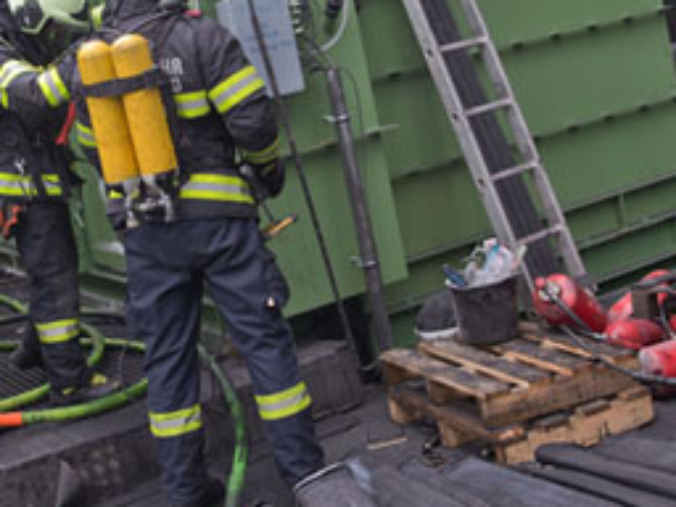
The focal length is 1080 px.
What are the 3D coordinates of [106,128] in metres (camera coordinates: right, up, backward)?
(-0.91, 0.50, -4.17)

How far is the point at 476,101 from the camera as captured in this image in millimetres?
6458

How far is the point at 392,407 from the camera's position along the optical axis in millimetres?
5481

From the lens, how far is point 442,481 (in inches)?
171

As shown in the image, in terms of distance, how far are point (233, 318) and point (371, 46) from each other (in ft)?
8.06

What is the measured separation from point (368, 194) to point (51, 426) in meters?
2.10

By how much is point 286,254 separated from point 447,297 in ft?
2.90

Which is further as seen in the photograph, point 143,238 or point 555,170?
point 555,170

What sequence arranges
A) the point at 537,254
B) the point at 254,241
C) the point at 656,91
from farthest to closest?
the point at 656,91, the point at 537,254, the point at 254,241

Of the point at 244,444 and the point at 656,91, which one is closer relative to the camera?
the point at 244,444

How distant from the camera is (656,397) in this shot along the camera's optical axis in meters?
5.11

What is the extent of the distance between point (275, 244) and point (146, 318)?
1388 millimetres

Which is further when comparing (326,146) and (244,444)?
(326,146)

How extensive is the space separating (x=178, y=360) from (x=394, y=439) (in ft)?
4.11

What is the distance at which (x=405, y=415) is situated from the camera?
544cm

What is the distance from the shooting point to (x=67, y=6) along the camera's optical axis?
519cm

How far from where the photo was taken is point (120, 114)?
418 centimetres

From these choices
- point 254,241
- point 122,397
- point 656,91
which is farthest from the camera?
point 656,91

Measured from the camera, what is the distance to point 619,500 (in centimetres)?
399

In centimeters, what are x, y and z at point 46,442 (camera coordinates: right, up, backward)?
(-138, -88, -508)

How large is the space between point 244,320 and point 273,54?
1.69 m

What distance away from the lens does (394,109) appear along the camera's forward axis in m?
6.47

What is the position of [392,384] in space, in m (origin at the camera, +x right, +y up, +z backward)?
(0.26, -0.64, -5.51)
